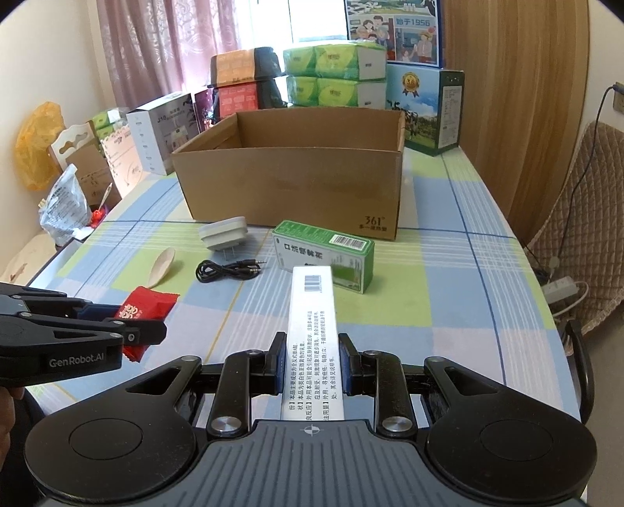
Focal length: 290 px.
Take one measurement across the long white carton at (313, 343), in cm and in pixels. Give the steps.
True size: about 2.2 cm
Edge pixels: (287, 343), (337, 343)
Size in the image = 337 - 287 = 50 px
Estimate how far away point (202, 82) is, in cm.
135.8
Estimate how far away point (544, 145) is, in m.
0.62
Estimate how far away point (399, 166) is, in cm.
30.9
